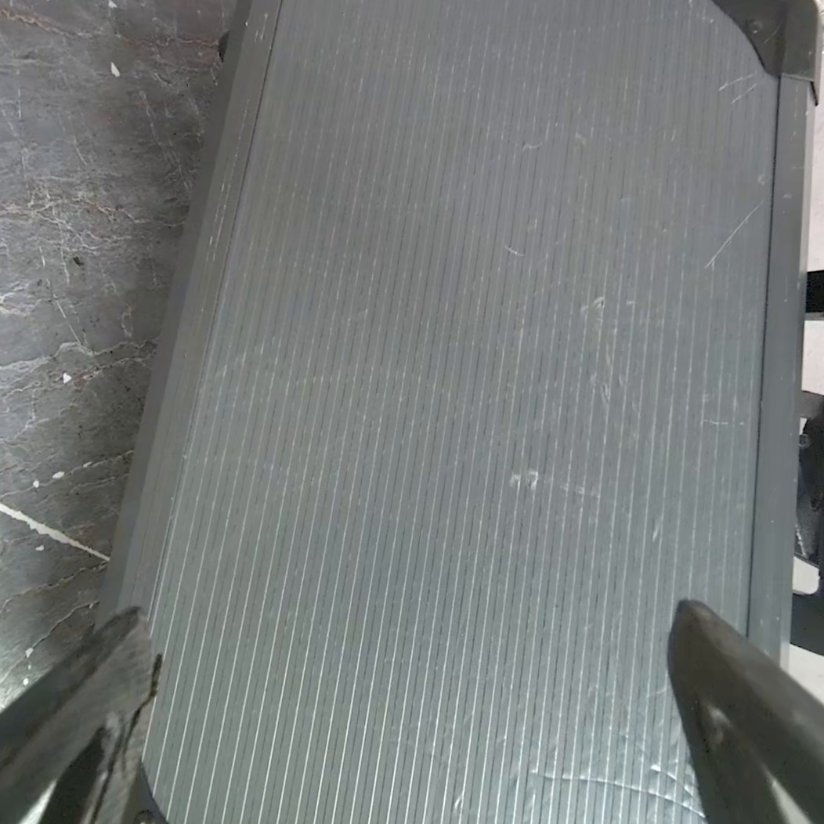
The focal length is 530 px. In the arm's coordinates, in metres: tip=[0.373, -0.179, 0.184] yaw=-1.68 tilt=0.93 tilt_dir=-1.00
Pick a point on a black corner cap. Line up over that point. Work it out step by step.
Black corner cap: at (766, 0)
Going straight down, the gripper lands at: (185, 538)
Gap right in the picture ~ 0.147 m
Gap up in the picture ~ 0.172 m
Picture right, in the arm's axes = (cos(yaw), sin(yaw)) = (cos(-1.68), sin(-1.68)) = (-0.109, -0.994)
Picture up, in the arm's axes = (-sin(yaw), cos(yaw)) = (0.994, -0.109)
Move = gap right * picture right + gap up * picture up = 0.147 * (-0.109, -0.994) + 0.172 * (0.994, -0.109) = (0.155, -0.165) m
Goal = tip + move = (0.373, -0.179) + (0.155, -0.165) = (0.528, -0.344) m
Length of the move = sqrt(0.155**2 + (-0.165)**2) = 0.226 m
Already lined up (within 0.02 m)? 0.226 >= 0.02, so no
